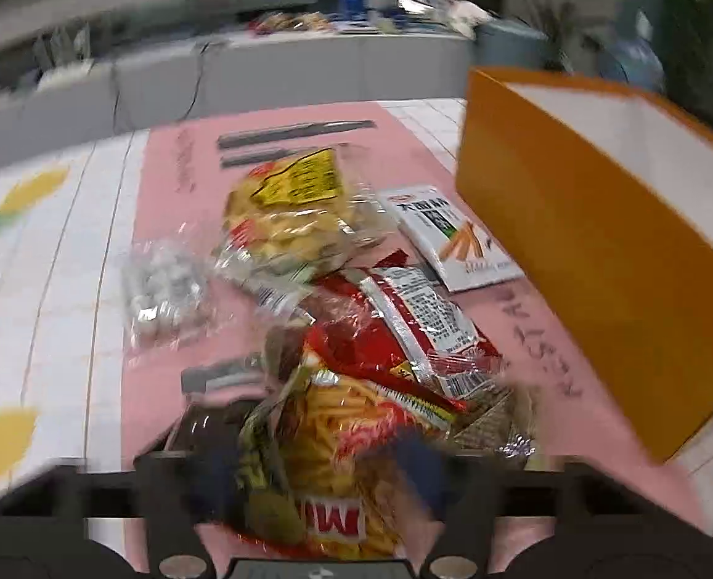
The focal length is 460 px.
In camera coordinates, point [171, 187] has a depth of 15.5 inches.
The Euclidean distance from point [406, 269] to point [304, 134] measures 10.4 inches.
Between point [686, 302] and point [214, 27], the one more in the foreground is point [686, 302].
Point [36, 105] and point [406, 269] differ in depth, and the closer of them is point [406, 269].
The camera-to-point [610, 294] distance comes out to 9.2 inches.
